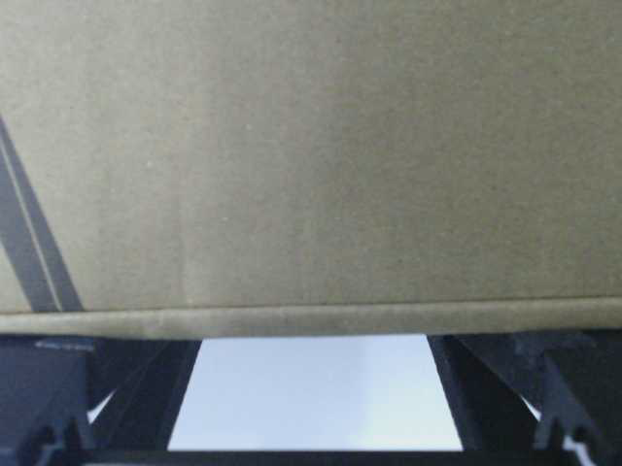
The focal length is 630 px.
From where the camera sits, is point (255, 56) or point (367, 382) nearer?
point (255, 56)

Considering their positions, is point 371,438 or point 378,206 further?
point 371,438

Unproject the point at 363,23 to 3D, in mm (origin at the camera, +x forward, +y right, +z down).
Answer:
(79, 7, -27)

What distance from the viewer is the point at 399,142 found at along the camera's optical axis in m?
0.09

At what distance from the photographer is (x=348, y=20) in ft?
0.26

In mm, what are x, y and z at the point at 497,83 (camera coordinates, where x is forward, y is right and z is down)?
(82, 25, -21)

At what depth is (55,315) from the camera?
96 mm

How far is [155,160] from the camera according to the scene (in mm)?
87

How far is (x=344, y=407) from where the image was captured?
293 mm

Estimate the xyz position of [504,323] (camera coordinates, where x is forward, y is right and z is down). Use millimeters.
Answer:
(94, 29, 12)

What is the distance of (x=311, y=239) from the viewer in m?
0.09

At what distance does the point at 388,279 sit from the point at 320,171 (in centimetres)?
1.9

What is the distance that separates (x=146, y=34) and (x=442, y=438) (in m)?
0.26

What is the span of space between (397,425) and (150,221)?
23.1 cm

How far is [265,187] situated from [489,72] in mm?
33

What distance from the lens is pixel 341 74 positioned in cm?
8.2

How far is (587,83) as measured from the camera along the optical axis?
82mm

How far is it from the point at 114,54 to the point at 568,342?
0.07 metres

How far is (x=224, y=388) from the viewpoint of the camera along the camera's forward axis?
29.4 centimetres

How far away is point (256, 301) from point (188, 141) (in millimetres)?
26

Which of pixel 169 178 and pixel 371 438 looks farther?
pixel 371 438
